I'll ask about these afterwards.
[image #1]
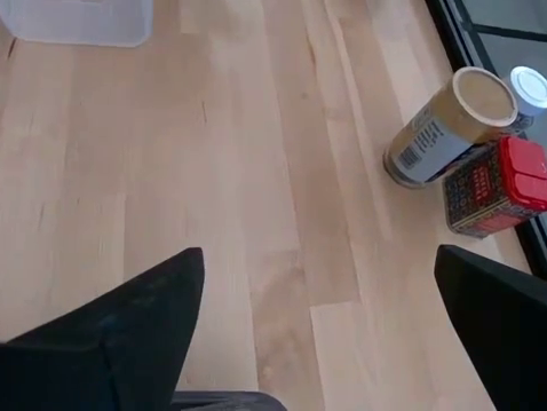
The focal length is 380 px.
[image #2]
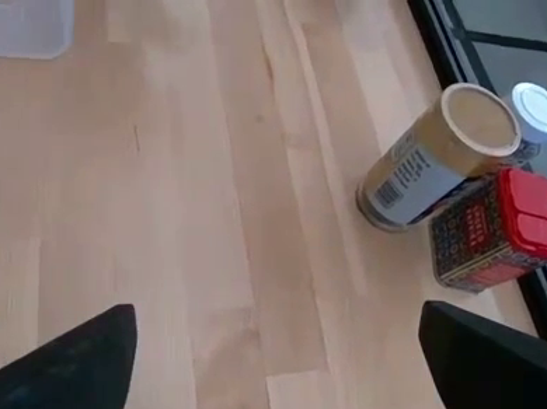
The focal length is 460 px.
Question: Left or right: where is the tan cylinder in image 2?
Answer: Right

